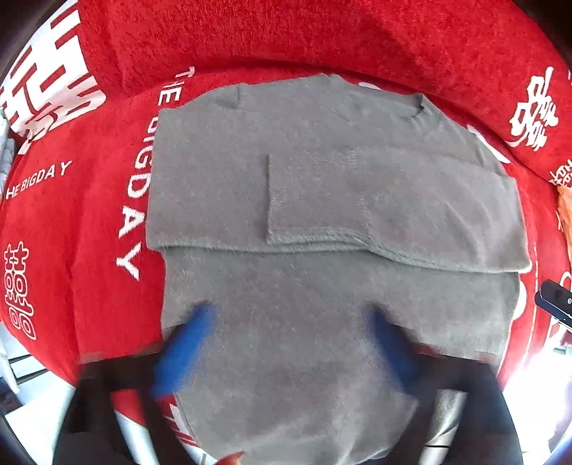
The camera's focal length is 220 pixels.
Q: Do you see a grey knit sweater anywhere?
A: Yes.
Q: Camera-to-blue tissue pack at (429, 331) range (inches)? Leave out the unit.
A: Blue tissue pack not visible.
